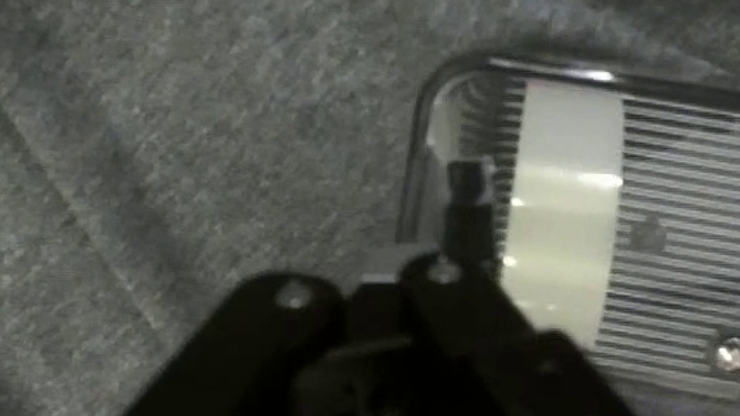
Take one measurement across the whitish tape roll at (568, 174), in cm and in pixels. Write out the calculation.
Physical size ≈ 2.3 cm
Opposite edges: (510, 206), (616, 221)
Size in pixels = √((616 − 510)² + (221 − 206)²) = 107 px
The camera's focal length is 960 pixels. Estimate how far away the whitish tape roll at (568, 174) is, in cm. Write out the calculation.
Depth = focal length × physical size / size in pixels = 960 × 2.3 / 107 = 20.6 cm
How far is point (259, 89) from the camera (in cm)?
22.4
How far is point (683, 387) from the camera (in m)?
0.23
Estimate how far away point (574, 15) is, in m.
0.21
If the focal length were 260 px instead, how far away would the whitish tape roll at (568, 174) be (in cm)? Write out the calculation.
Depth = focal length × physical size / size in pixels = 260 × 2.3 / 107 = 5.6 cm
